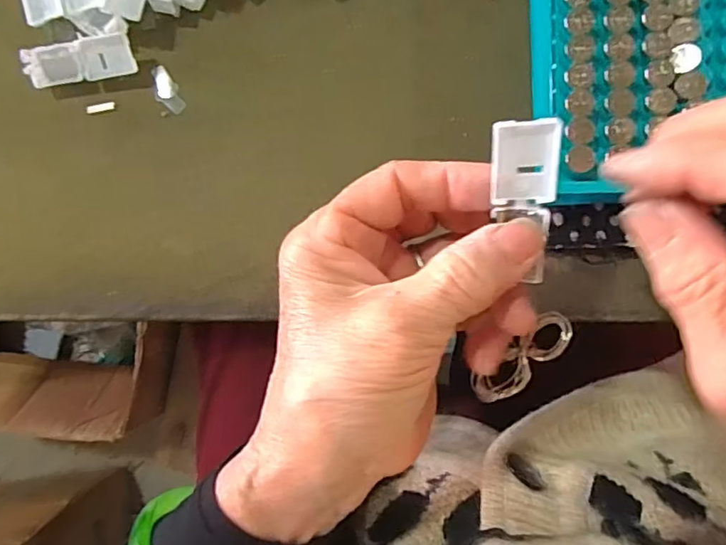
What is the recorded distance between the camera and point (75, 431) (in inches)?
27.42

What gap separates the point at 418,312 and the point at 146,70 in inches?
8.09

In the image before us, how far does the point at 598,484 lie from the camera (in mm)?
285

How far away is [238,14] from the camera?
28.2 centimetres

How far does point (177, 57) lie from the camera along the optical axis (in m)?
0.283

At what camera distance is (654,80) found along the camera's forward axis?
23.5 centimetres

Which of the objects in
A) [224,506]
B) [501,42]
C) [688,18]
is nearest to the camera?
[224,506]

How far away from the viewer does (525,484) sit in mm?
276

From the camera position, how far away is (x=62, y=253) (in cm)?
27.9

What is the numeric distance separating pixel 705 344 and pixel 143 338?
0.636 m

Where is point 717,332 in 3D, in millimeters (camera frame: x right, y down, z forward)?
(99, 17, 163)

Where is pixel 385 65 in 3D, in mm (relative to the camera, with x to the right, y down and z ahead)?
(11, -104, 281)

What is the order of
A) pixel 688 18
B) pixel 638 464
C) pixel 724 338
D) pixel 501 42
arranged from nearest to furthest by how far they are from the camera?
1. pixel 724 338
2. pixel 688 18
3. pixel 501 42
4. pixel 638 464

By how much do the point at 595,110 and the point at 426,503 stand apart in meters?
0.199

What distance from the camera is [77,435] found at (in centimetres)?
69.6

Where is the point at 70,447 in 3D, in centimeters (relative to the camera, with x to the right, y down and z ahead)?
(-54.4, 32.5, 100.6)

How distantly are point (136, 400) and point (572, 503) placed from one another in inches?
22.36

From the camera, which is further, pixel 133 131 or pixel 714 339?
pixel 133 131

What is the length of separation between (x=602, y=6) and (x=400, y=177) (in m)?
0.123

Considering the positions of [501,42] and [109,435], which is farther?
[109,435]

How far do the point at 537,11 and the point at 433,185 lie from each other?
116mm

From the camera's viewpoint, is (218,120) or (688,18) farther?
(218,120)

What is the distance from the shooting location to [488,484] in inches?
10.87
